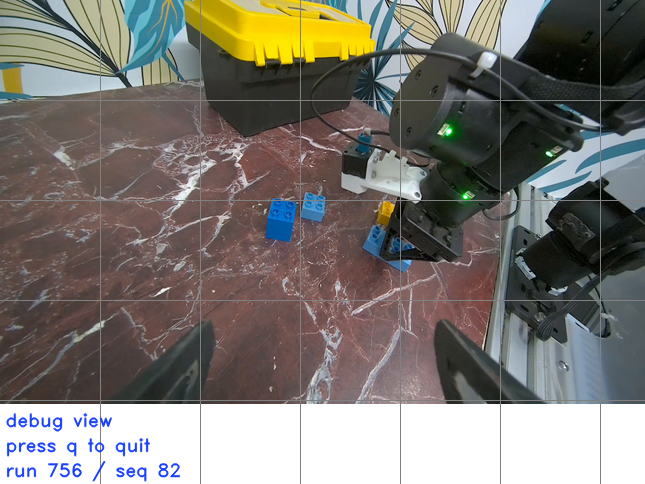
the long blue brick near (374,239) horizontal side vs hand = right
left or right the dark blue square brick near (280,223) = left
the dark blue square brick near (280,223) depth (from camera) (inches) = 11.0
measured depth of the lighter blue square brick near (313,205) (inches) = 12.9
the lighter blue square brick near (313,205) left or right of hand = left
